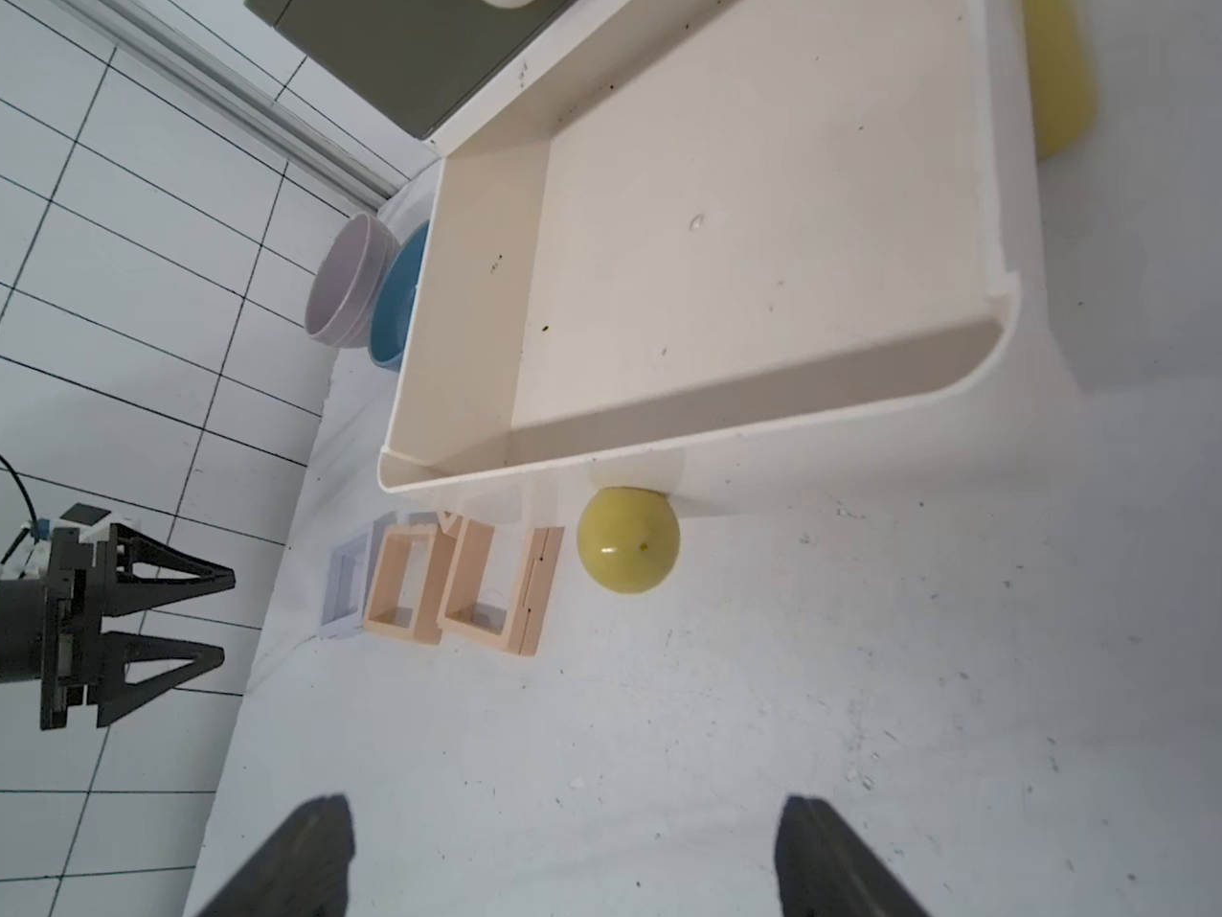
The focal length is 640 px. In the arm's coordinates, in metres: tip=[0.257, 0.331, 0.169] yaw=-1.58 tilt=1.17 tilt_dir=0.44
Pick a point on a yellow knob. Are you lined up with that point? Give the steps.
Yellow knob: pixel (627, 540)
Going straight down, the gripper lands at: (939, 849)
Error right in the picture ≈ -0.025 m
Error up in the picture ≈ 0.066 m
Picture right, in the arm's axes = (cos(yaw), sin(yaw)) = (cos(-1.58), sin(-1.58)) = (-0.009, -1.000)
Picture up, in the arm's axes = (-sin(yaw), cos(yaw)) = (1.000, -0.009)
Move = error right × picture right + error up × picture up = -0.025 × (-0.009, -1.000) + 0.066 × (1.000, -0.009) = (0.066, 0.024) m
New position = tip + move = (0.257, 0.331) + (0.066, 0.024) = (0.323, 0.355) m
Distance to move = √(0.066² + 0.024²) = 0.070 m
Lined up (within 0.02 m)? 0.070 ≥ 0.02, so no
